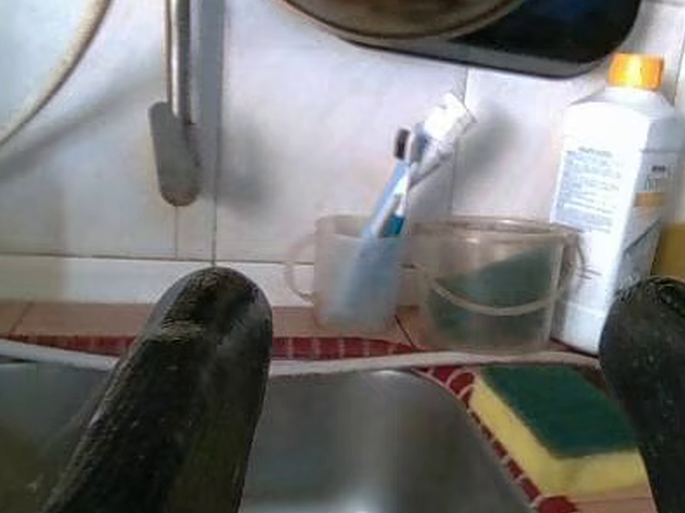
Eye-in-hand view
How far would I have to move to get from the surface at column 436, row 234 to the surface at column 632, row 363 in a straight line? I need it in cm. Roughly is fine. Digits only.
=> 39
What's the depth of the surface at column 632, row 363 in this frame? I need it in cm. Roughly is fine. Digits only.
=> 9
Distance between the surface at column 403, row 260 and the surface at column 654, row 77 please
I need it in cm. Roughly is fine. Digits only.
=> 23
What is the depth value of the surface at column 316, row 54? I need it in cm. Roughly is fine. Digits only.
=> 52
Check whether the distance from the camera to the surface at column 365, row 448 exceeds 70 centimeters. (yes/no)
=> No
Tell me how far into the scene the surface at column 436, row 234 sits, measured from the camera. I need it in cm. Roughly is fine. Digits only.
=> 48
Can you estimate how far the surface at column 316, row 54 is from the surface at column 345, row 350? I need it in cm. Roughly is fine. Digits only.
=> 22
